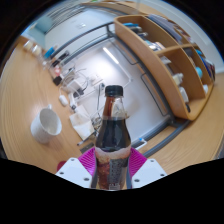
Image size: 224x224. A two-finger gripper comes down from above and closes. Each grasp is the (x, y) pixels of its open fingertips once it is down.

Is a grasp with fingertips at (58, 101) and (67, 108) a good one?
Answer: No

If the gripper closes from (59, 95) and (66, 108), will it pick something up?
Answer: Yes

